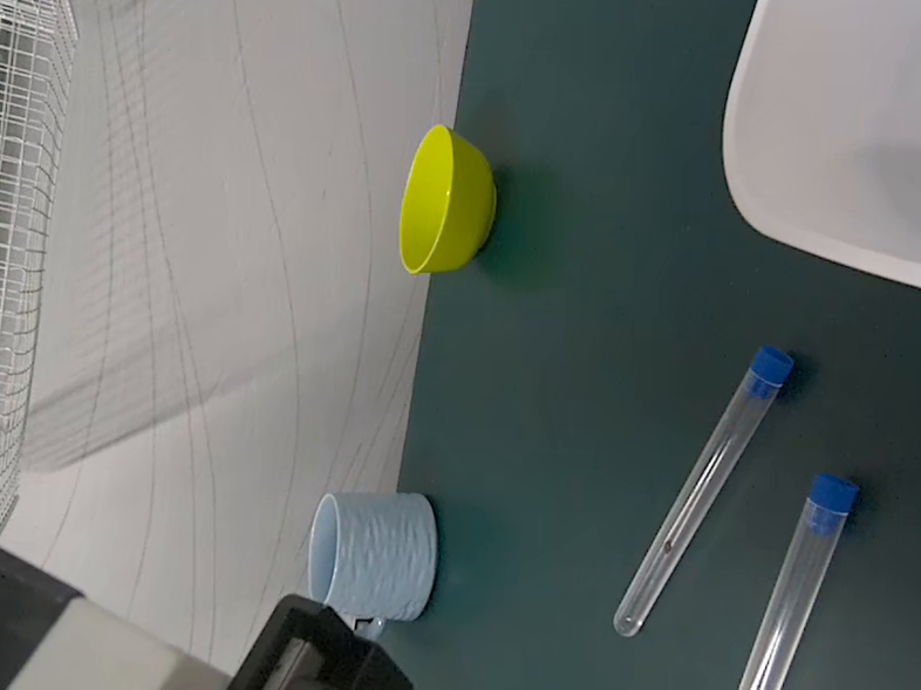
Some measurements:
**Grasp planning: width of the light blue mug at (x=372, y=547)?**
approximately 106 millimetres

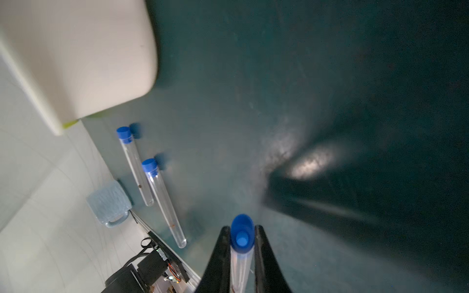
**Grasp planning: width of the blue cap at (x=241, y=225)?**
approximately 12 millimetres

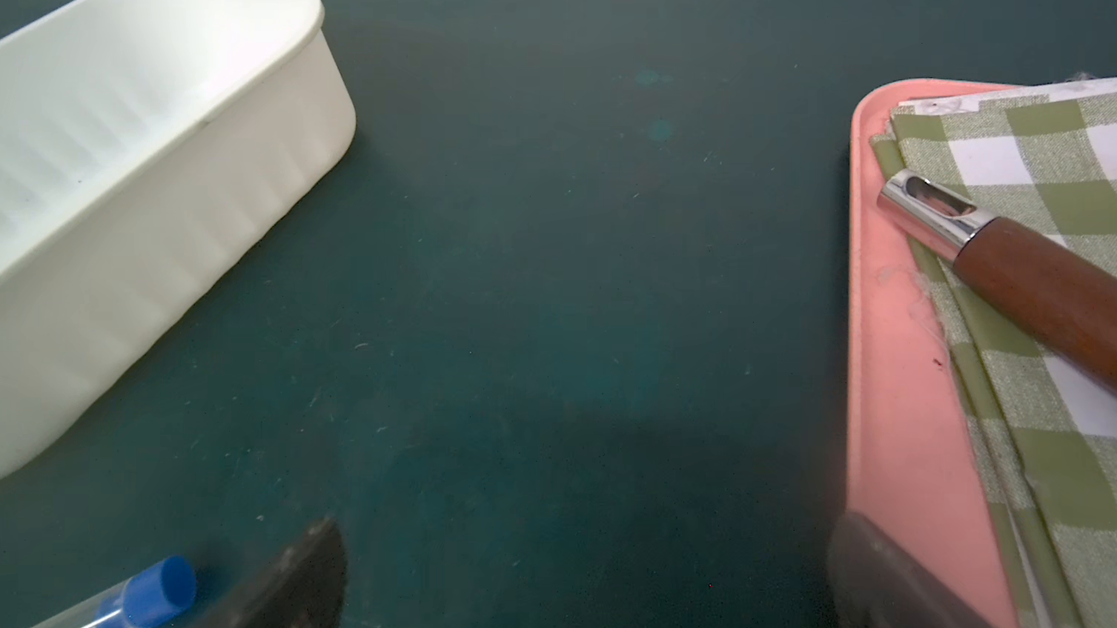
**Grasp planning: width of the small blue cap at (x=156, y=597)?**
approximately 15 millimetres

